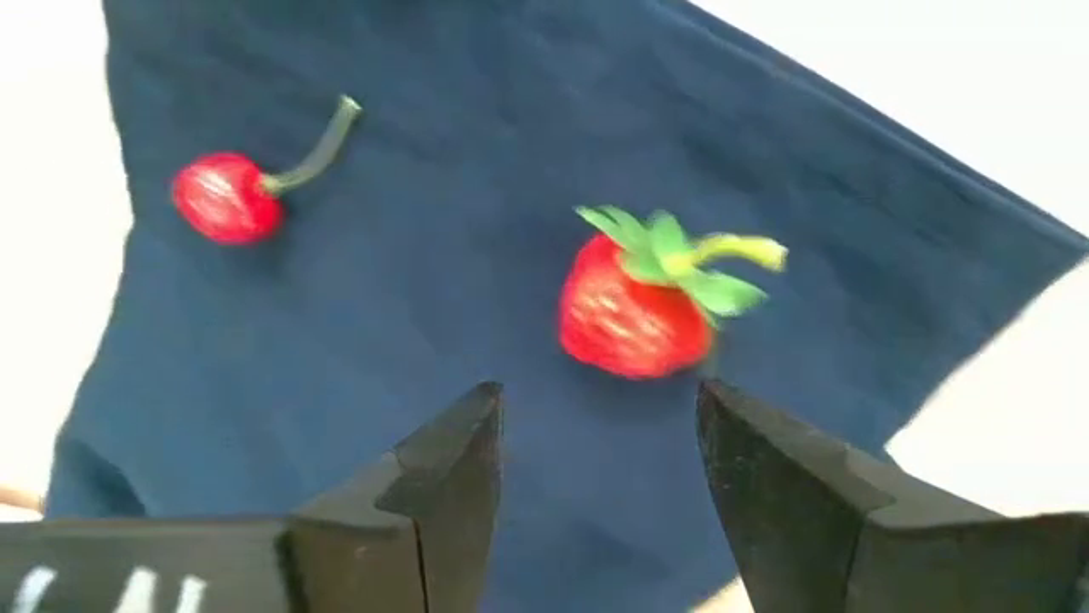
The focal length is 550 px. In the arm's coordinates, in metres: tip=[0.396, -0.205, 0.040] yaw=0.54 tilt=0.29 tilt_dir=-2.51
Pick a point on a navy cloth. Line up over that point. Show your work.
Navy cloth: pixel (426, 256)
Spot straight below the gripper: (619, 373)
Error right in the picture ≈ -0.056 m
Error up in the picture ≈ 0.016 m
Picture right, in the arm's axes = (cos(yaw), sin(yaw)) = (cos(0.54), sin(0.54)) = (0.858, 0.514)
Picture up, in the arm's axes = (-sin(yaw), cos(yaw)) = (-0.514, 0.858)
Move = error right × picture right + error up × picture up = -0.056 × (0.858, 0.514) + 0.016 × (-0.514, 0.858) = (-0.056, -0.015) m
Goal = tip + move = (0.396, -0.205) + (-0.056, -0.015) = (0.340, -0.220) m
Length of the move = √((-0.056)² + (-0.015)²) = 0.058 m
Lined up already (within 0.02 m)? 0.058 ≥ 0.02, so no
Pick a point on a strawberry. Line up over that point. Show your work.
Strawberry: pixel (633, 315)
Spot straight below the gripper: (619, 373)
Error right in the picture ≈ 0.002 m
Error up in the picture ≈ 0.014 m
Picture right, in the arm's axes = (cos(yaw), sin(yaw)) = (cos(0.54), sin(0.54)) = (0.858, 0.514)
Picture up, in the arm's axes = (-sin(yaw), cos(yaw)) = (-0.514, 0.858)
Move = error right × picture right + error up × picture up = 0.002 × (0.858, 0.514) + 0.014 × (-0.514, 0.858) = (-0.005, 0.013) m
Goal = tip + move = (0.396, -0.205) + (-0.005, 0.013) = (0.391, -0.192) m
Length of the move = √((-0.005)² + 0.013²) = 0.014 m
Lined up already (within 0.02 m)? 0.014 < 0.02, so yes
